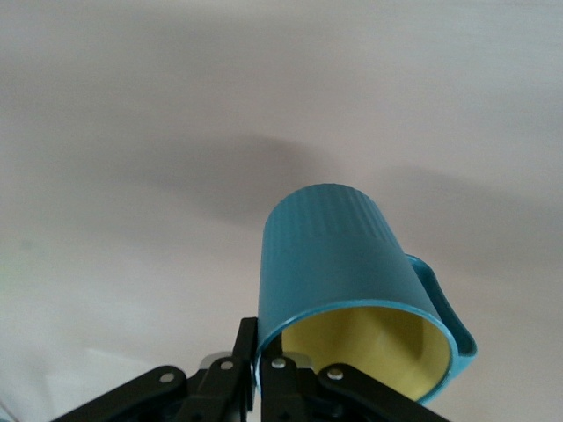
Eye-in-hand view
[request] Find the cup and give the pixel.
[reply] column 347, row 291
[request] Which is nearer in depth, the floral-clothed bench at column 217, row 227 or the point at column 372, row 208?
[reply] No floral-clothed bench in this image.
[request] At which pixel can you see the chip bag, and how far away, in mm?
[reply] Chip bag not visible.
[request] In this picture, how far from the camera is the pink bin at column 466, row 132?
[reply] Not visible.
